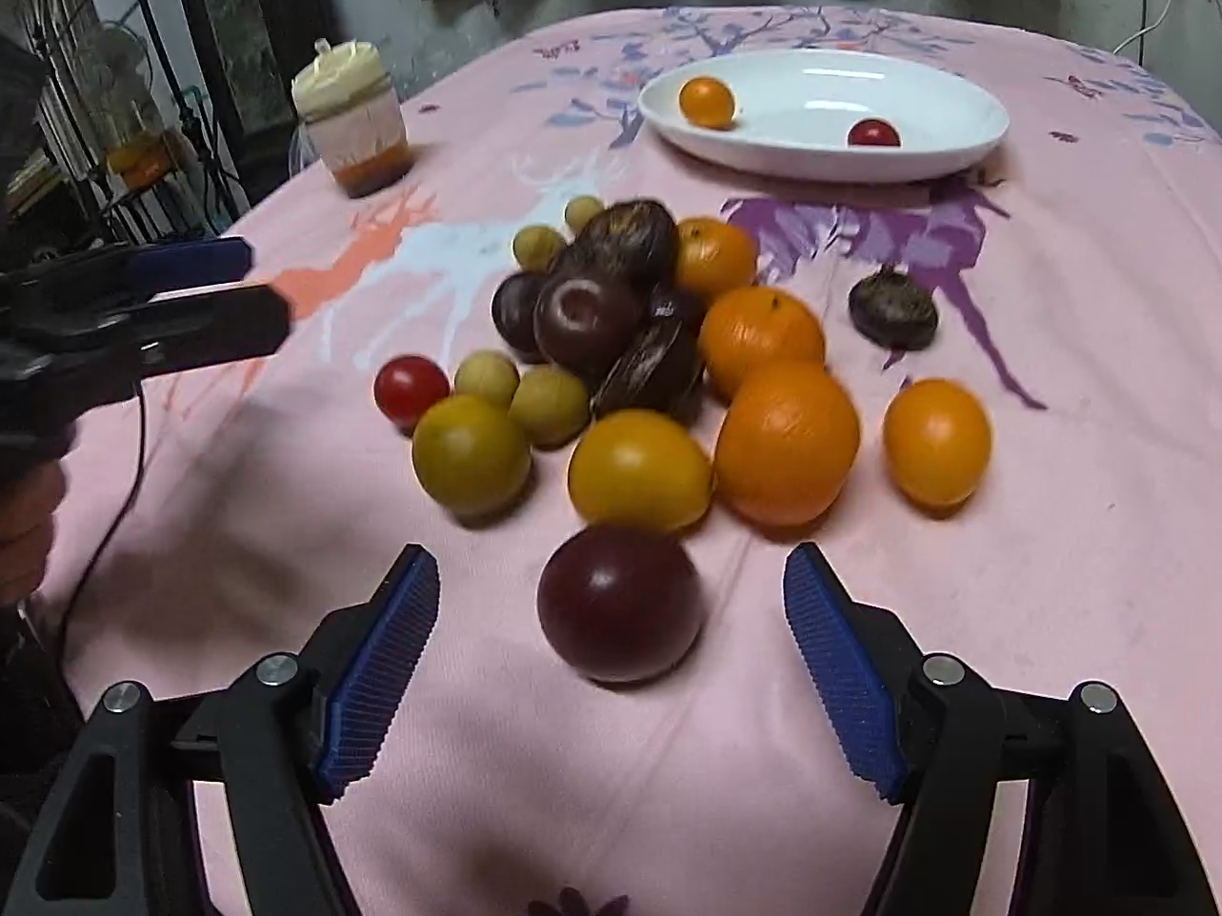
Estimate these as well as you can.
Measured across, the smooth orange fruit at pixel x=787, y=446 comes to 0.04 meters.
Between the smooth orange fruit at pixel x=787, y=446 and the white oval plate at pixel x=802, y=102, the nearer to the camera turns out to be the smooth orange fruit.
Out of the cream lid at pixel x=342, y=72 and the red cherry tomato at pixel x=410, y=382, closest to the camera is the red cherry tomato.
